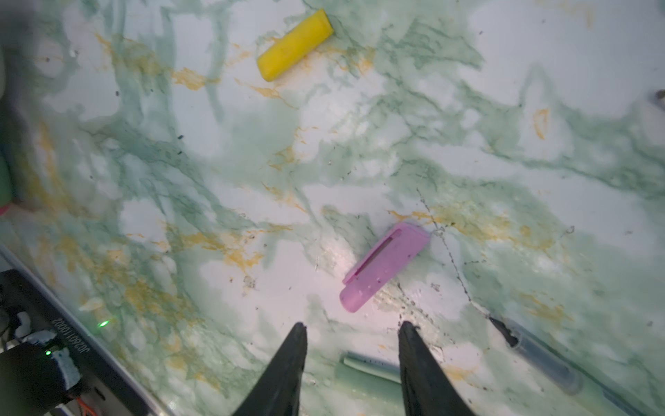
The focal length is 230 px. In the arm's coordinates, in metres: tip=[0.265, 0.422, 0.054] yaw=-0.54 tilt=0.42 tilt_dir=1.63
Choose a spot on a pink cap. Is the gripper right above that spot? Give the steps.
Pink cap: pixel (384, 266)
Going straight down, the gripper lands at: (360, 297)
Gap right in the image ≈ 0.013 m
Gap up in the image ≈ 0.018 m
Image right, in the arm's axes = (cos(yaw), sin(yaw)) = (cos(-0.54), sin(-0.54)) = (0.858, -0.514)
Image up, in the arm's axes = (-sin(yaw), cos(yaw)) = (0.514, 0.858)
Move = gap right × image right + gap up × image up = 0.013 × (0.858, -0.514) + 0.018 × (0.514, 0.858) = (0.020, 0.009) m
Goal = tip + move = (0.265, 0.422) + (0.020, 0.009) = (0.285, 0.431) m
Length of the move = √(0.020² + 0.009²) = 0.022 m
Lined up (within 0.02 m)? 0.022 ≥ 0.02, so no
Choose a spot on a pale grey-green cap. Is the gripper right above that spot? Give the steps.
Pale grey-green cap: pixel (371, 367)
Going straight down, the gripper lands at: (360, 297)
Gap right in the image ≈ 0.005 m
Gap up in the image ≈ -0.045 m
Image right, in the arm's axes = (cos(yaw), sin(yaw)) = (cos(-0.54), sin(-0.54)) = (0.858, -0.514)
Image up, in the arm's axes = (-sin(yaw), cos(yaw)) = (0.514, 0.858)
Move = gap right × image right + gap up × image up = 0.005 × (0.858, -0.514) + (-0.045) × (0.514, 0.858) = (-0.019, -0.041) m
Goal = tip + move = (0.265, 0.422) + (-0.019, -0.041) = (0.246, 0.381) m
Length of the move = √((-0.019)² + (-0.041)²) = 0.045 m
Lined up (within 0.02 m)? 0.045 ≥ 0.02, so no
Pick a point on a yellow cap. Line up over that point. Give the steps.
Yellow cap: pixel (294, 43)
Going straight down, the gripper lands at: (360, 297)
Gap right in the image ≈ -0.035 m
Gap up in the image ≈ 0.122 m
Image right, in the arm's axes = (cos(yaw), sin(yaw)) = (cos(-0.54), sin(-0.54)) = (0.858, -0.514)
Image up, in the arm's axes = (-sin(yaw), cos(yaw)) = (0.514, 0.858)
Move = gap right × image right + gap up × image up = -0.035 × (0.858, -0.514) + 0.122 × (0.514, 0.858) = (0.033, 0.123) m
Goal = tip + move = (0.265, 0.422) + (0.033, 0.123) = (0.298, 0.545) m
Length of the move = √(0.033² + 0.123²) = 0.127 m
Already lined up (within 0.02 m)? 0.127 ≥ 0.02, so no
